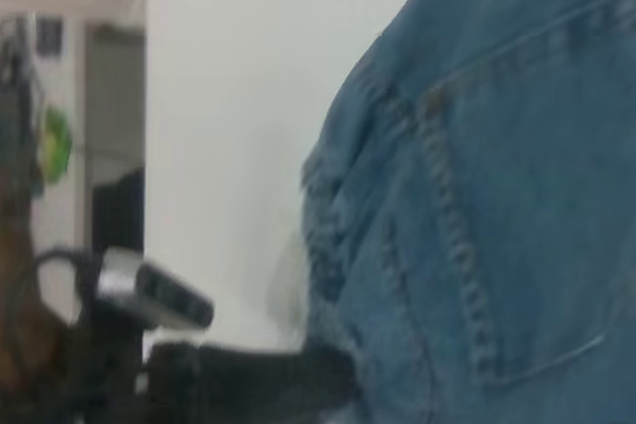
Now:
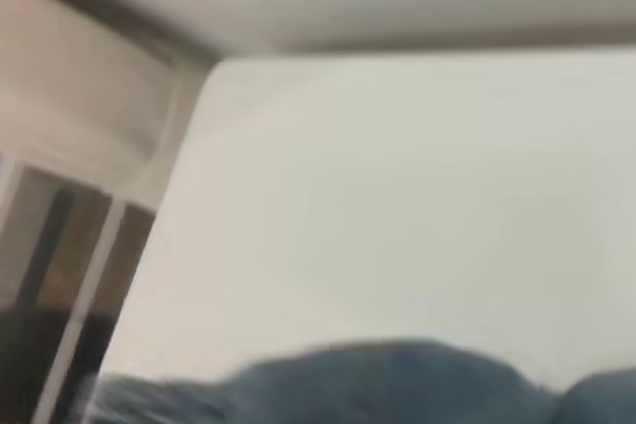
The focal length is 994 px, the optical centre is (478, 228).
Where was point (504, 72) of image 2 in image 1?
out of view
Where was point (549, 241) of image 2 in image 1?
out of view
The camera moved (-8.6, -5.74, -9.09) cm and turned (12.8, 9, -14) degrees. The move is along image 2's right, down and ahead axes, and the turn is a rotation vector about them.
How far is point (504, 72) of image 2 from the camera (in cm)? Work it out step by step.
Same point in image 1: out of view, so can't triangulate
Estimated depth: about 55.8 cm
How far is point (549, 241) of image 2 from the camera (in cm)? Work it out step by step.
Same point in image 1: out of view, so can't triangulate
Estimated depth: about 49.2 cm
